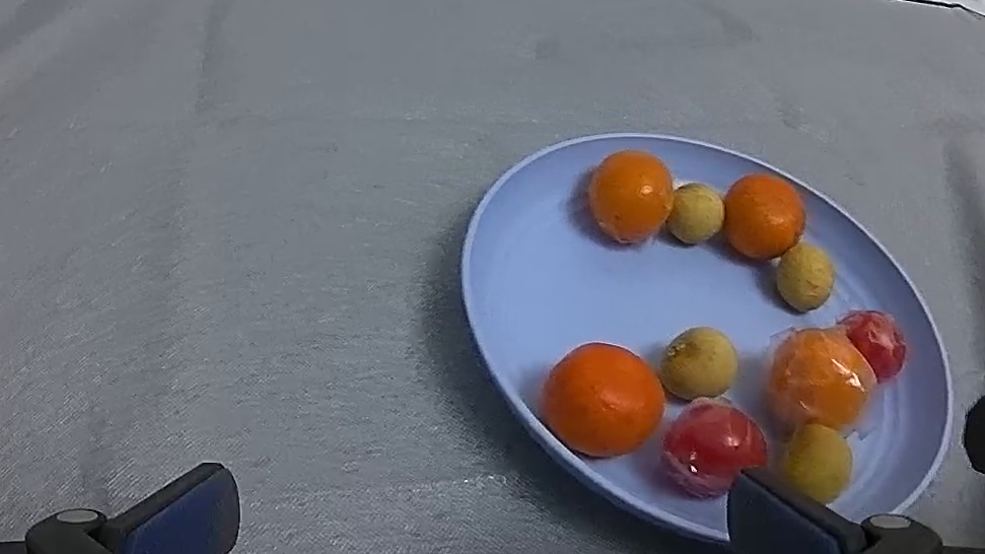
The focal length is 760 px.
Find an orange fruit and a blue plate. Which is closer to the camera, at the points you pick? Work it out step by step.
Orange fruit: pixel (603, 402), depth ≈ 23.0 cm
Blue plate: pixel (547, 283), depth ≈ 29.2 cm
Depths: 23.0 < 29.2
Closer: orange fruit
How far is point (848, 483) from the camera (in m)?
0.237
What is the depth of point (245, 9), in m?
0.403
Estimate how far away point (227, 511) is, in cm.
13.5
